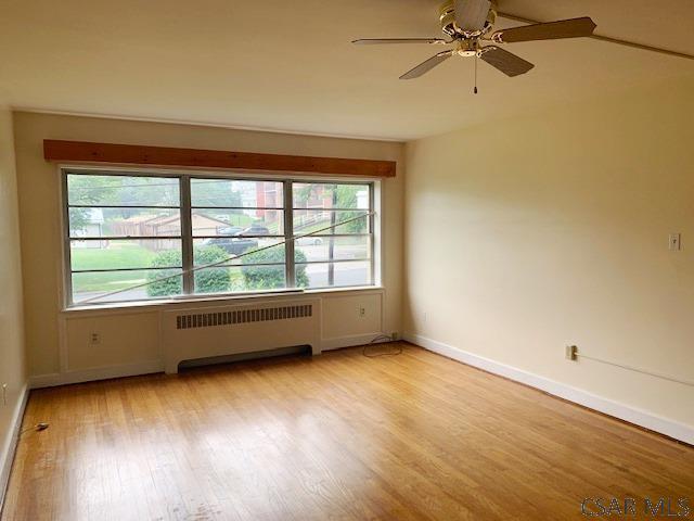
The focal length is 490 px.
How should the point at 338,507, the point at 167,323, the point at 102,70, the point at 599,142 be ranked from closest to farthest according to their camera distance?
the point at 338,507, the point at 102,70, the point at 599,142, the point at 167,323

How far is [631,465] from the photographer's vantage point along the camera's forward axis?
288cm

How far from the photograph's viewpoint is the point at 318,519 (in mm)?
2354

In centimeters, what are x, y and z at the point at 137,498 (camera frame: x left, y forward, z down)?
(109, 254, 123)

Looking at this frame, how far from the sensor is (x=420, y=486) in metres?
2.64

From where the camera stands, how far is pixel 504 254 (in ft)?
14.7

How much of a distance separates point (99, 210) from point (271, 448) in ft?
9.08

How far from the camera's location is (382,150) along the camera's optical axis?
5.61 m

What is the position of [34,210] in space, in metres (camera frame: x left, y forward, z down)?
(2.61, 4.09, -0.42)

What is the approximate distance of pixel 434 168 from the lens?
530cm

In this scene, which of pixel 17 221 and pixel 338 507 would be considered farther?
pixel 17 221

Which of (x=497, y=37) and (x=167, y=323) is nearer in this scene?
(x=497, y=37)

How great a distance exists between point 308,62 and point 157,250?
2.67 meters

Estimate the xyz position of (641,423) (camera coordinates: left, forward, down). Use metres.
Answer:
(-2.05, 3.42, 1.14)

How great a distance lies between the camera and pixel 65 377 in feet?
14.0

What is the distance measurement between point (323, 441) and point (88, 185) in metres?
3.09

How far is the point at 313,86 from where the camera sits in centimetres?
331

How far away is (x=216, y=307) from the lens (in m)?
4.79

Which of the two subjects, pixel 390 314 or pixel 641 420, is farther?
pixel 390 314

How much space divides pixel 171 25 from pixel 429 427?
9.46 feet

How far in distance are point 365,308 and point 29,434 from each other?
339 cm

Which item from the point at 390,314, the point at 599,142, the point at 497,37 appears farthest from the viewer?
the point at 390,314

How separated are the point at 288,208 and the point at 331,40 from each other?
2906mm
